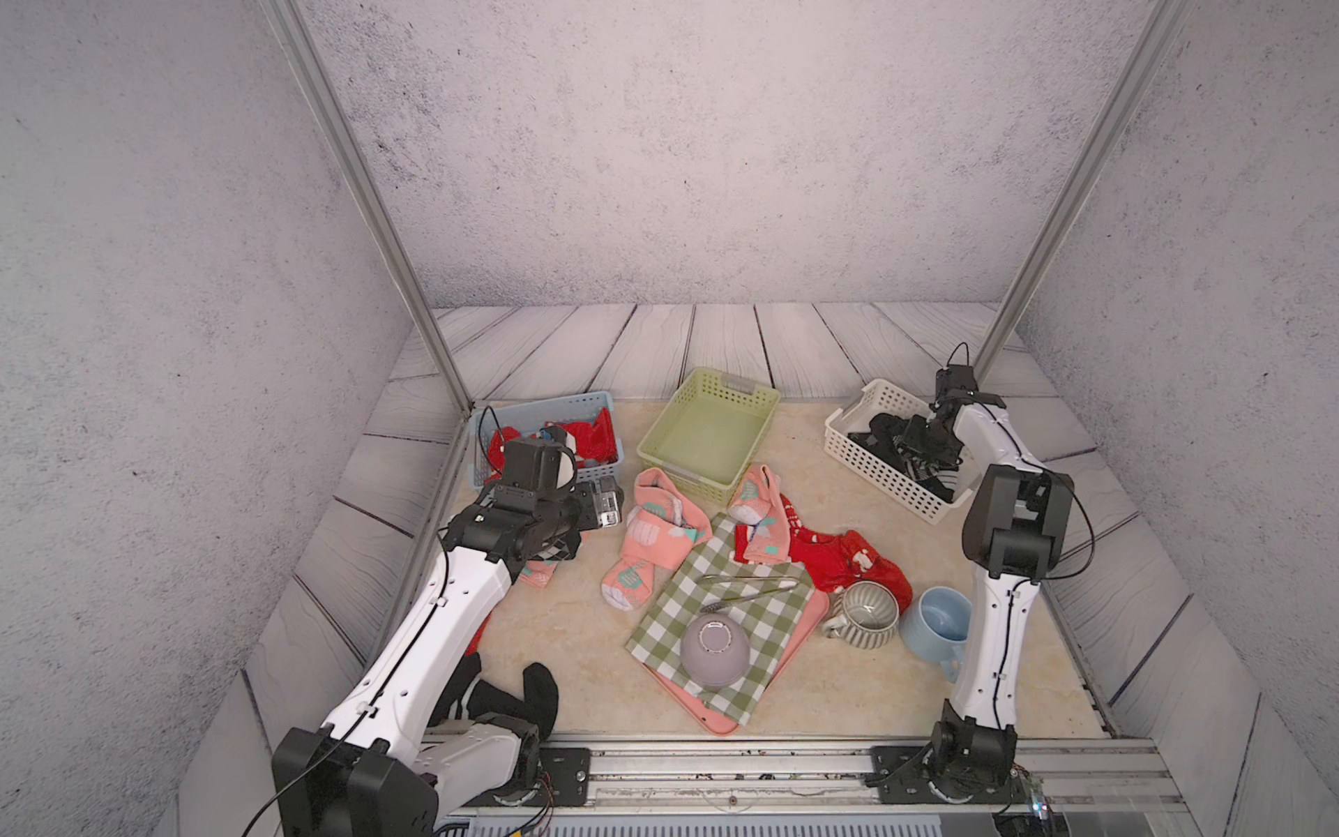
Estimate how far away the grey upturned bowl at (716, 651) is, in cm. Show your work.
Real size ≈ 11.5 cm
Endpoints: (679, 651), (752, 651)
Size in the image = 752 − 679 = 73 px
Focal length ≈ 530 px
Distance = focal length × real size ÷ size in the image = 530 × 11.5 ÷ 73 = 83.5 cm
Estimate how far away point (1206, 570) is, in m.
0.694
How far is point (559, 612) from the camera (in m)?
0.914
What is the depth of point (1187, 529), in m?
0.716
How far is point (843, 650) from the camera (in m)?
0.864
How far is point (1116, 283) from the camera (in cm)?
83.1
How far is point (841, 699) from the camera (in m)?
0.820
